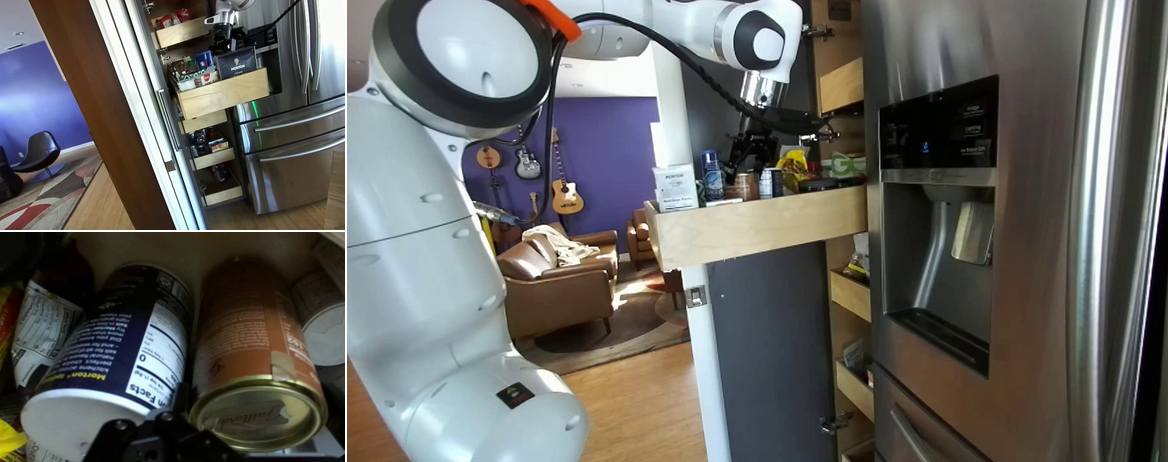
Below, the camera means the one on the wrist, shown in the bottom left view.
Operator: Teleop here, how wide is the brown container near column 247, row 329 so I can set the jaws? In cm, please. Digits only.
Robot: 6.9
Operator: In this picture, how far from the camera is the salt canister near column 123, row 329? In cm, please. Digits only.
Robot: 15.8
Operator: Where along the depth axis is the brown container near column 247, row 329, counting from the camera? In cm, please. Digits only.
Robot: 15.0
